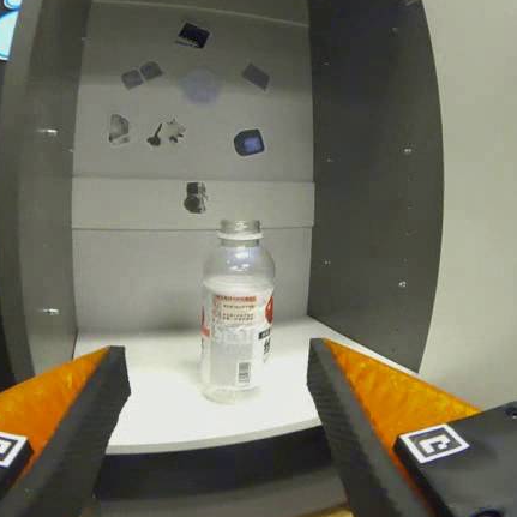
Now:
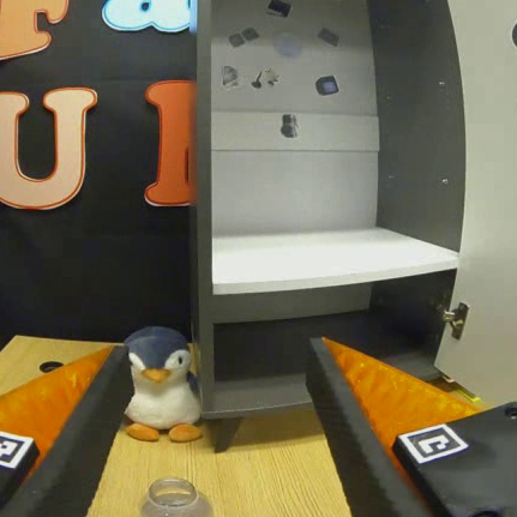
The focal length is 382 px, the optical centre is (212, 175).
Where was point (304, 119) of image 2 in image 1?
[215, 188]
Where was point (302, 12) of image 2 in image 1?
[224, 43]
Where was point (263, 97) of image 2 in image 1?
[162, 158]
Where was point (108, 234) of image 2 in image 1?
out of view
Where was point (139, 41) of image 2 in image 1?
hidden
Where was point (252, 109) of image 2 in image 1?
[147, 175]
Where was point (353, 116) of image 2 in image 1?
[281, 183]
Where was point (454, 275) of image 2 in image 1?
hidden
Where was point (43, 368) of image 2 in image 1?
out of view
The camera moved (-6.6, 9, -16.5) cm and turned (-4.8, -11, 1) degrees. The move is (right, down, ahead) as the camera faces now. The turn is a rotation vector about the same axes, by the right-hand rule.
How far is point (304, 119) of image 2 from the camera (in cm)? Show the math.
Match in image 1: (215, 188)
Lens distortion: too large to triangulate
Estimated depth: about 68.9 cm
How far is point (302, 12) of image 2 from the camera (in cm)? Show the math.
Match in image 1: (224, 43)
Lens distortion: too large to triangulate
Estimated depth: about 69.5 cm
